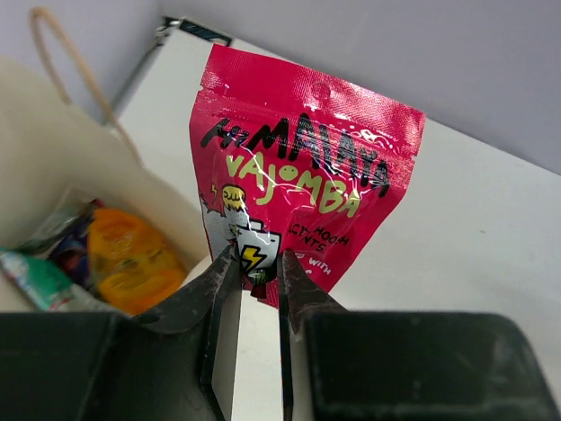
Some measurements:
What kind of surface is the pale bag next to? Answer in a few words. A plain white flat surface
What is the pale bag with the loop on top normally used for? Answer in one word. Carrying
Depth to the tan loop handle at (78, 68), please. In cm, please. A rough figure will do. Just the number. 50
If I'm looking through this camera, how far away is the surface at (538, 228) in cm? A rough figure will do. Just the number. 73
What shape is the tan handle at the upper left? It is a narrow, curved loop.
